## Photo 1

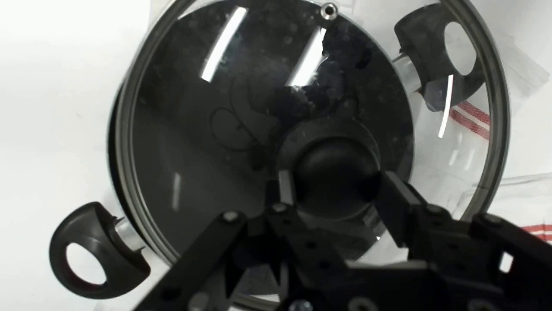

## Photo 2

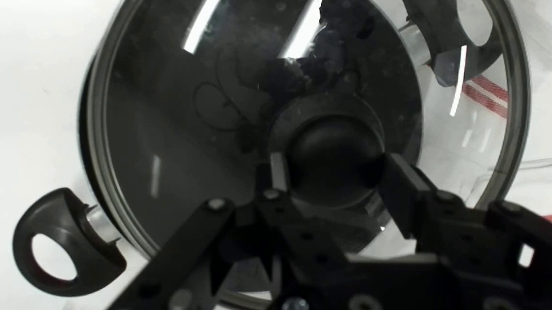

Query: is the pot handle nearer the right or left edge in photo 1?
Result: left
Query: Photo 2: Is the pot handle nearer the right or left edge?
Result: left
